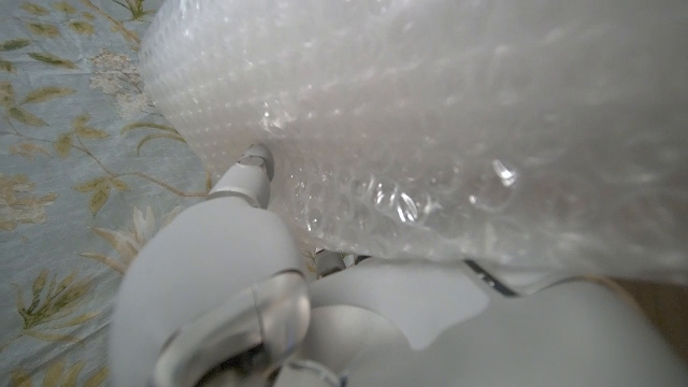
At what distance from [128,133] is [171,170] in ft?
0.25

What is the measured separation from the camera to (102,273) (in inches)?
12.20

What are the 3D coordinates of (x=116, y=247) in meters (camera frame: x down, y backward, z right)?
(0.059, -0.325, -0.303)

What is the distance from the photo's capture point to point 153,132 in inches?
15.73

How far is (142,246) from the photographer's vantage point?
343 mm

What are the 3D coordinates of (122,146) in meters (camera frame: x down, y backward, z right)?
(-0.075, -0.364, -0.331)

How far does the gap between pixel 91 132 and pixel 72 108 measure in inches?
1.61

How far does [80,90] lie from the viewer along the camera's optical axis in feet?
1.17

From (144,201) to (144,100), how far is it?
0.17 m

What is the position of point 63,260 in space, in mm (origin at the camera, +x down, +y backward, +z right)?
(68, -292, -336)

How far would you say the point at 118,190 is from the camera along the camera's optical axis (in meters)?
0.34

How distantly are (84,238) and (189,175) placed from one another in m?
0.15

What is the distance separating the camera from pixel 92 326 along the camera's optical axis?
0.964 feet

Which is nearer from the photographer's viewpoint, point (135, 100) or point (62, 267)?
point (62, 267)

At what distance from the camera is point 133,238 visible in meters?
0.34

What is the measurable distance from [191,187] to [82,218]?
0.14 meters

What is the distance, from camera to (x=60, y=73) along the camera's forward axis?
1.155 ft

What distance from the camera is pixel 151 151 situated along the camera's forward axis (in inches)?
15.27
